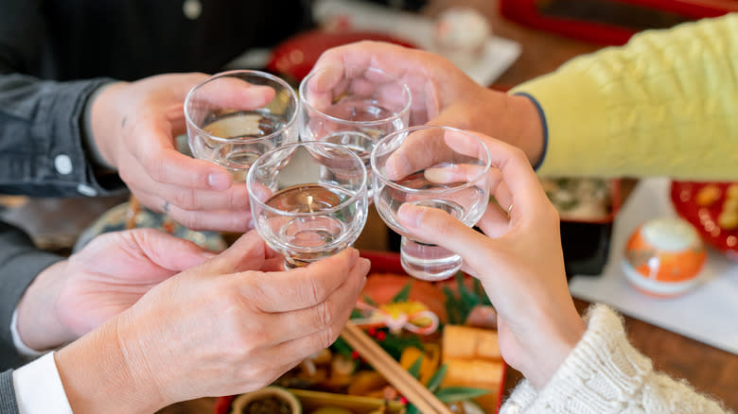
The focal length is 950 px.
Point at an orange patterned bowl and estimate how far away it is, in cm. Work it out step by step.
Location: (664, 257)
Opposite edges: (628, 281), (698, 234)
Size in the image = √((698 − 628)² + (281 − 234)²) = 84 px
Real size ≈ 5.8 cm
Distance from the camera = focal length × real size / size in the image = 950 × 5.8 / 84 = 65.6 cm
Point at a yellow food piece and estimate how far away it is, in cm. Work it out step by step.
Location: (473, 373)
Opposite edges: (446, 372), (501, 374)
Size in the image = √((501 − 446)² + (374 − 372)²) = 55 px
Real size ≈ 3.4 cm
Distance from the camera = focal length × real size / size in the image = 950 × 3.4 / 55 = 58.7 cm
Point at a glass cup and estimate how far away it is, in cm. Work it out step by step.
Location: (430, 185)
Opposite edges: (428, 280), (433, 127)
Size in the image = √((433 − 428)² + (280 − 127)²) = 153 px
Real size ≈ 8.4 cm
Distance from the camera = focal length × real size / size in the image = 950 × 8.4 / 153 = 52.2 cm
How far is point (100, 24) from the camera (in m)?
0.829
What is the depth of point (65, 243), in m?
0.701
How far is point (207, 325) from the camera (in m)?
0.476
